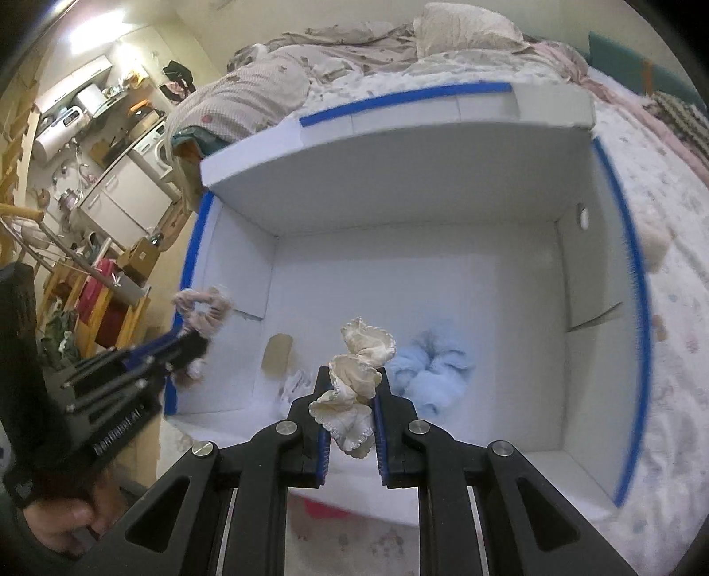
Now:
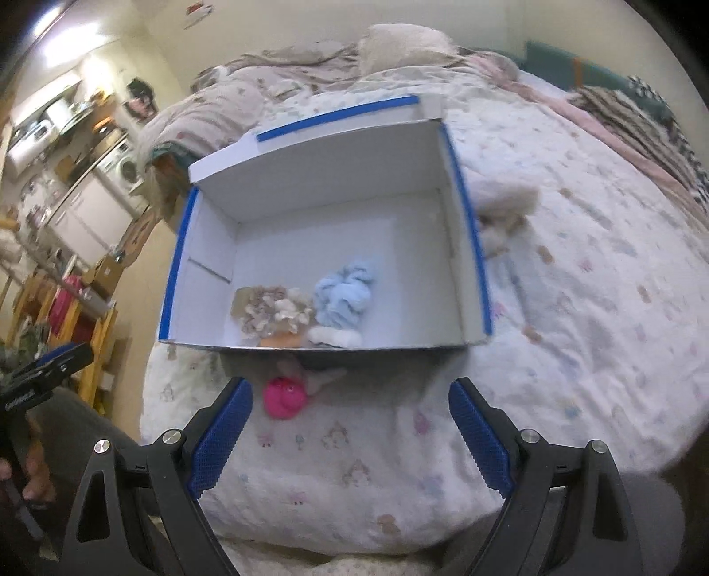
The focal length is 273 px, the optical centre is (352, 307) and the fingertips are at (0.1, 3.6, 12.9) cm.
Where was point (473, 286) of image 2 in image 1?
[621, 404]
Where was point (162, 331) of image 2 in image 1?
[169, 402]
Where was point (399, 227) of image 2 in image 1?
[496, 271]
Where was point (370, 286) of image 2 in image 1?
[465, 376]
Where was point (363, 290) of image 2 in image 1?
[456, 384]
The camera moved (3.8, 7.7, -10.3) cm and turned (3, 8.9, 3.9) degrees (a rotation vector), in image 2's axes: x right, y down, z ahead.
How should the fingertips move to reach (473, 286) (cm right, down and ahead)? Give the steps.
In image 1: (621, 404)
Lens distortion: too large to triangulate
Depth by eye: about 21.5 cm
Right of the camera: about 10.2 cm
Down from the camera: about -1.8 cm
From the fingertips = (right, down, depth) - fingertips = (10.2, -1.8, 21.5) - (0.1, 3.6, 12.9) = (10.1, -5.4, 8.6) cm
Between the fingers? no
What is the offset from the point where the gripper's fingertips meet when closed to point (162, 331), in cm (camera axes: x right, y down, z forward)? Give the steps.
In image 1: (169, 402)
Lens distortion: too large to triangulate
Depth by eye: about 26.2 cm
Right of the camera: about -22.2 cm
Down from the camera: about 2.8 cm
From the fingertips = (right, down, depth) - fingertips = (-22.2, 2.8, 26.2) - (0.1, 3.6, 12.9) = (-22.3, -0.8, 13.3) cm
Between the fingers? no
